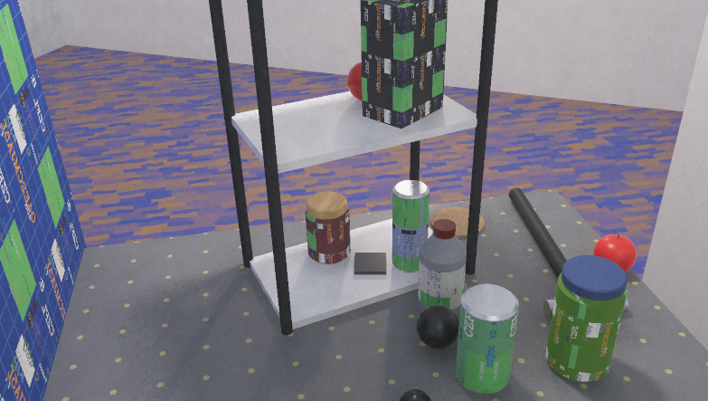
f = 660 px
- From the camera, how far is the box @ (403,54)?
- approx. 31.9 in
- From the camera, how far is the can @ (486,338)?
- approx. 29.7 in
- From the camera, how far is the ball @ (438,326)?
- approx. 33.1 in
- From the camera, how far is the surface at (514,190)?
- approx. 46.3 in
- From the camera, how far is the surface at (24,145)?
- approx. 33.7 in
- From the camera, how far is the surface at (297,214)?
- approx. 106.2 in
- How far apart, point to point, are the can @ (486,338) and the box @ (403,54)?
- approx. 13.8 in
